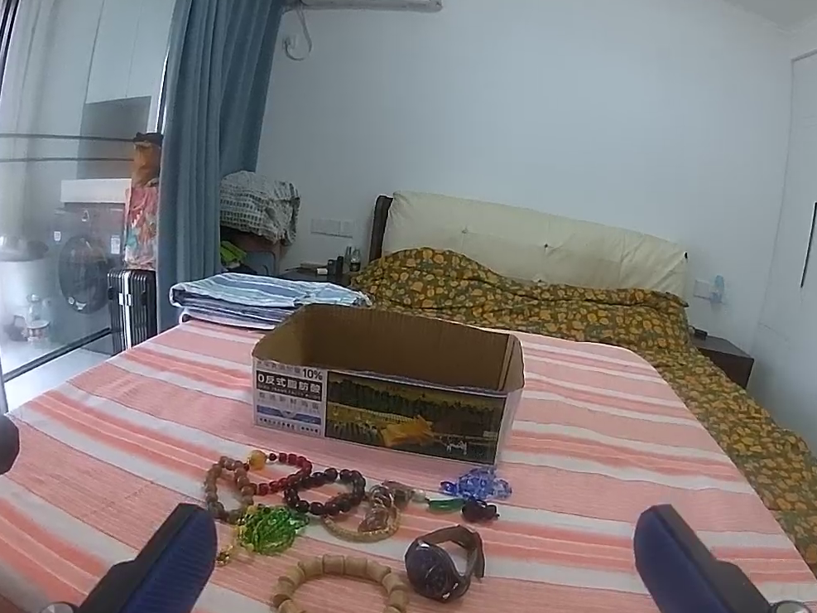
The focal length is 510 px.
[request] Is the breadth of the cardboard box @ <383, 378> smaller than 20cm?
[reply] No.
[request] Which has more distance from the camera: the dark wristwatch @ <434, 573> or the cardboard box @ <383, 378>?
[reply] The cardboard box.
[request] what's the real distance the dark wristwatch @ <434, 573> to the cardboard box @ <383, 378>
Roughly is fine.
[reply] Around 9in.
